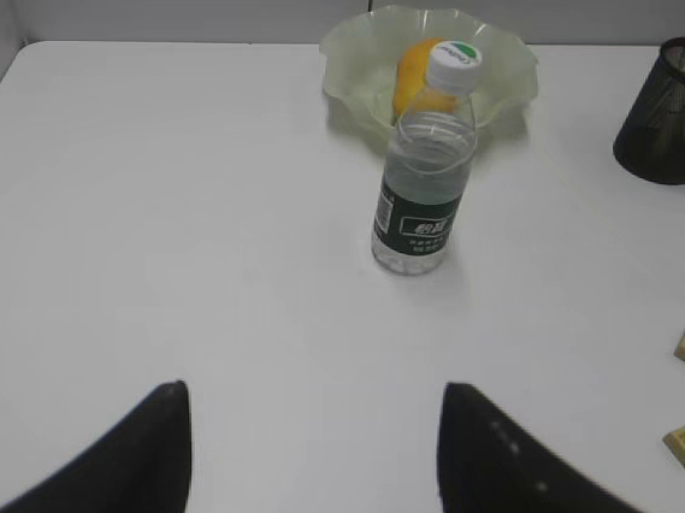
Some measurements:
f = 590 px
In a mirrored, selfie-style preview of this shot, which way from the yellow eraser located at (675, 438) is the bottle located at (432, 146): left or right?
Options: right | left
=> right
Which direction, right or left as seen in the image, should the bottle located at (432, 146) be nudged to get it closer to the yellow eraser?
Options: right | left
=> right
